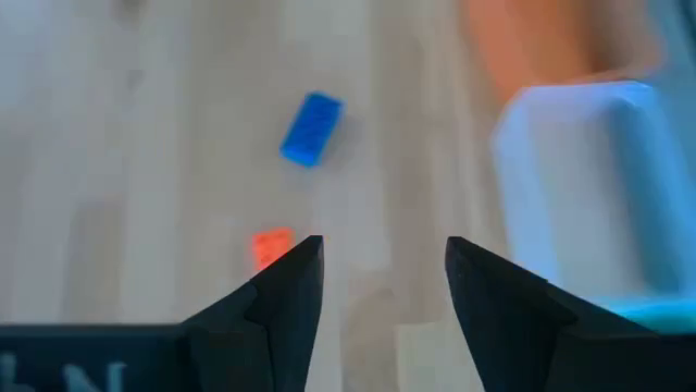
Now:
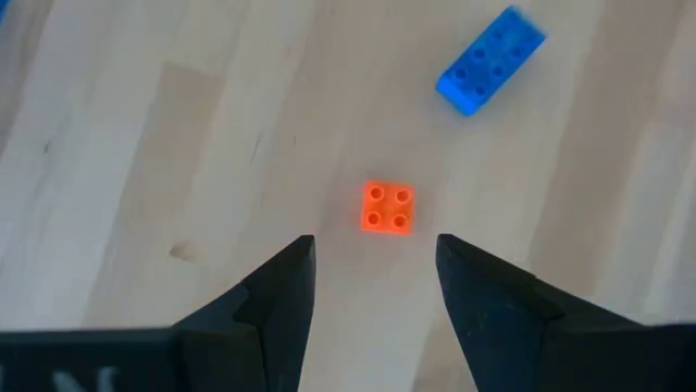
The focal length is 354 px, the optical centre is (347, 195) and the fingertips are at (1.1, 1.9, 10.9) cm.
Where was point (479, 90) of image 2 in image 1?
[311, 148]
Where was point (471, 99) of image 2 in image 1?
[308, 155]
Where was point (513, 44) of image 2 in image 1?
[323, 114]
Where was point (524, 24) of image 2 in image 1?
[326, 100]
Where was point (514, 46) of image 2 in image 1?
[324, 115]
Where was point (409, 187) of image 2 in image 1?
[286, 229]
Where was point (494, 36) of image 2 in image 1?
[308, 113]
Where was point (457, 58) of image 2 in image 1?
[289, 133]
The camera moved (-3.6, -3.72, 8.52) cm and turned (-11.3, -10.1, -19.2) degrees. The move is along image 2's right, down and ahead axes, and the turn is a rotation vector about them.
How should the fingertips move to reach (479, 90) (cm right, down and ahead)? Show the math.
Match in image 1: (311, 148)
Lens distortion: small
With the camera's turn undone = (311, 148) rotated by (11.3, 10.1, 19.2) degrees = (403, 76)
Disparity in x = 403 - 479 = -76 px
Pixels from centre = 403 - 347 = 56 px
Depth = (focal length * move right - pixels from centre * move ahead) / disparity = (354 * (-3.6) - 56 * 8.52) / (-76) = (-1274.4 - 477.12) / (-76) = -1751.52 / (-76) = 23.0 cm
Right of the camera = (x - centre x) * depth / focal length = (479 - 347) * 23.0 / 354 = 8.6 cm
Down from the camera = (y - centre y) * depth / focal length = (90 - 195) * 23.0 / 354 = -6.8 cm
From the fingertips = (right, down, depth) - fingertips = (8.6, -6.8, 23.0) - (1.1, 1.9, 10.9) = (7.5, -8.7, 12.1) cm
Would closing now pinch that exact spot? no
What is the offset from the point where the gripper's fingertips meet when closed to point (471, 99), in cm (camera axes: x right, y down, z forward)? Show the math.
Match in image 1: (308, 155)
Lens distortion: small
With the camera's turn undone = (308, 155) rotated by (11.3, 10.1, 19.2) degrees = (397, 82)
Disparity in x = 397 - 471 = -74 px
Pixels from centre = 397 - 347 = 50 px
Depth = (focal length * move right - pixels from centre * move ahead) / disparity = (354 * (-3.6) - 50 * 8.52) / (-74) = (-1274.4 - 426) / (-74) = -1700.4 / (-74) = 23.0 cm
Right of the camera = (x - centre x) * depth / focal length = (471 - 347) * 23.0 / 354 = 8.1 cm
Down from the camera = (y - centre y) * depth / focal length = (99 - 195) * 23.0 / 354 = -6.2 cm
From the fingertips = (right, down, depth) - fingertips = (8.1, -6.2, 23.0) - (1.1, 1.9, 10.9) = (7.0, -8.1, 12.1) cm
Would closing now pinch that exact spot? no
